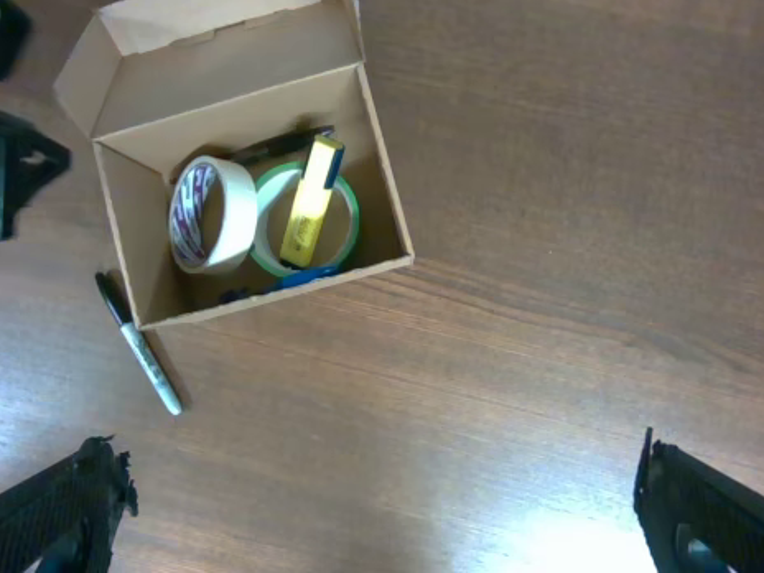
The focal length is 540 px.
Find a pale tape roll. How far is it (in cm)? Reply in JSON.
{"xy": [211, 172], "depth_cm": 40.3}
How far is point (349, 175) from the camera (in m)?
0.452
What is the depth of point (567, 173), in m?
0.447
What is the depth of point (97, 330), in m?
0.457
